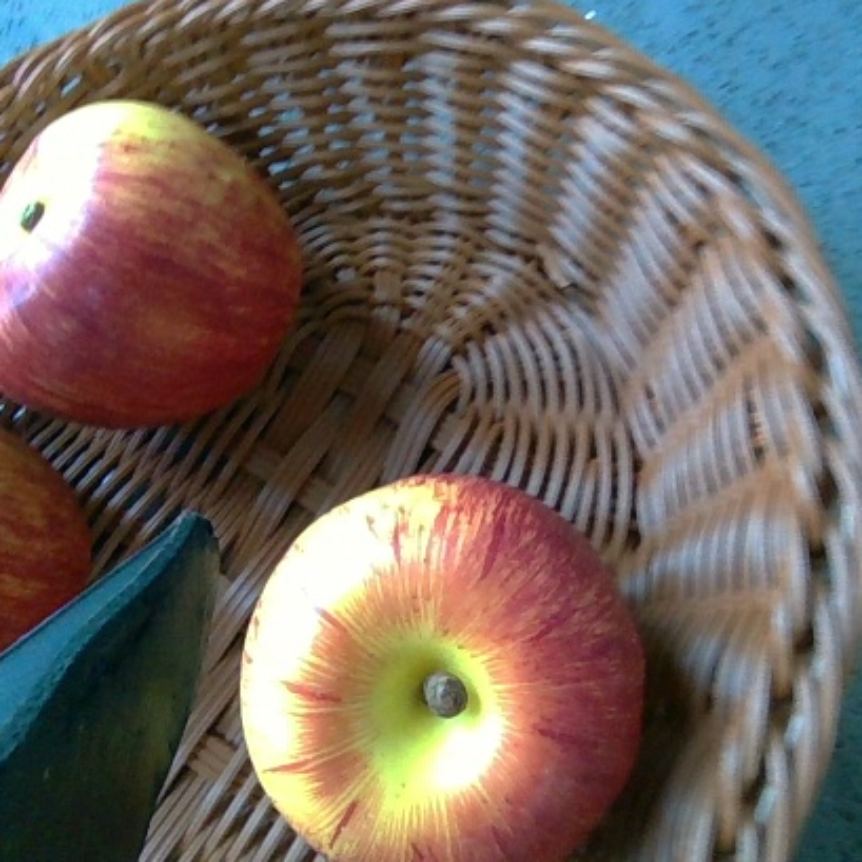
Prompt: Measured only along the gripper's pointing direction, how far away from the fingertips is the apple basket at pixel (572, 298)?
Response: approx. 13.8 cm

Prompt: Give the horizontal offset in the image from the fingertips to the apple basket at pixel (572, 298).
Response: 1.9 cm right

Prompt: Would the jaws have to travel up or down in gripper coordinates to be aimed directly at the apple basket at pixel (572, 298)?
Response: down

